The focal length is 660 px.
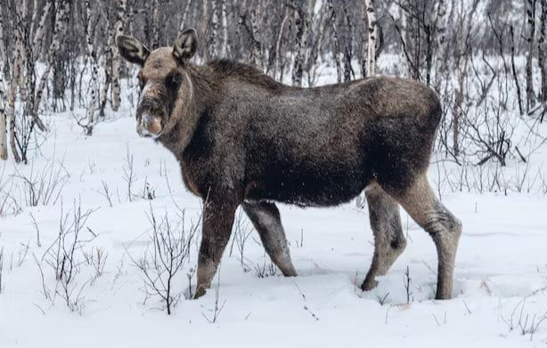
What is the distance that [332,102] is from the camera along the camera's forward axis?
4617 mm

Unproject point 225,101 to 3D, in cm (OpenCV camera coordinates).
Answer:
(-34, -52, 475)

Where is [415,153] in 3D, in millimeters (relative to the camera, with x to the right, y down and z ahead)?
(941, -136, 4402)

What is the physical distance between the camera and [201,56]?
20047 mm

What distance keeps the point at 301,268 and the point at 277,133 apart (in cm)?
128

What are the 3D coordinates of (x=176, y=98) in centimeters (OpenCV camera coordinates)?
(-66, -52, 452)

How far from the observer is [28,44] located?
11078 millimetres

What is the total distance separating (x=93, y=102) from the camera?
482 inches

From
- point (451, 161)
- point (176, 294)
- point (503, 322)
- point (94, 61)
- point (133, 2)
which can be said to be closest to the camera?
point (503, 322)

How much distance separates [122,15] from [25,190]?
5.83m

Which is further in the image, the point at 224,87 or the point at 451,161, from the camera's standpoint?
the point at 451,161

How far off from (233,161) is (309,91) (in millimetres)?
748

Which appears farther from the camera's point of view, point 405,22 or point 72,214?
point 405,22

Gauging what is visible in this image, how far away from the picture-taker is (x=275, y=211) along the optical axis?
5074 mm

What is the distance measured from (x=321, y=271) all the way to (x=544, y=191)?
381 cm

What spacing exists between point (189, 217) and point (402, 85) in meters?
2.93

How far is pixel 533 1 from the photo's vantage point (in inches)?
444

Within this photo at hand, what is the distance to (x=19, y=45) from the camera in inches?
429

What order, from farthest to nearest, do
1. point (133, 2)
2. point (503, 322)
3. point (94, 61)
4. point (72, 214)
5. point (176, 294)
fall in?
1. point (133, 2)
2. point (94, 61)
3. point (72, 214)
4. point (176, 294)
5. point (503, 322)

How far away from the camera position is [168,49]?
4.75m

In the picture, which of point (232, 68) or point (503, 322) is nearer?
point (503, 322)

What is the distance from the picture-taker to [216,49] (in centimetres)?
1798

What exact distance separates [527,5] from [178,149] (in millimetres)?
9941
